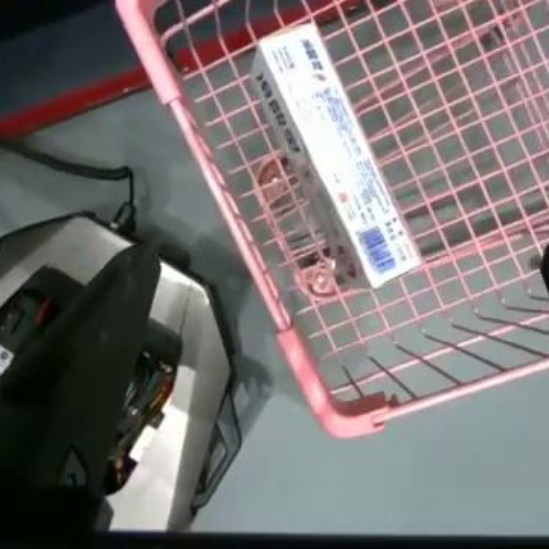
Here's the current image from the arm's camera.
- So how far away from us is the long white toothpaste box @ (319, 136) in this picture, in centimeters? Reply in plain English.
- The camera sees the long white toothpaste box @ (319, 136) at a depth of 37.2cm.
